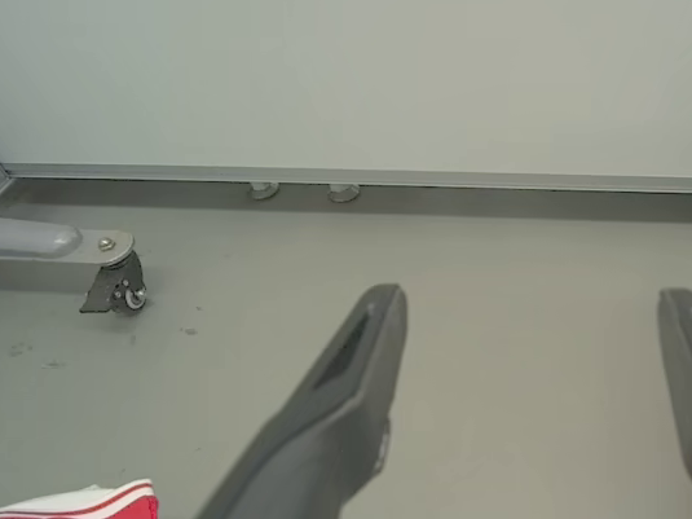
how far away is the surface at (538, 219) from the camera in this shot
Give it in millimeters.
704 mm

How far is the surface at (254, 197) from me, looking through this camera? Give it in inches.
33.1 in

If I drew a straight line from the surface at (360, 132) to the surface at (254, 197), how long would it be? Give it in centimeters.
22.0 cm

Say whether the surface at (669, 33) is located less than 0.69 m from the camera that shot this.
Yep

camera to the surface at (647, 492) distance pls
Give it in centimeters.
46.1 cm

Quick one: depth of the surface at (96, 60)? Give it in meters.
0.697 m

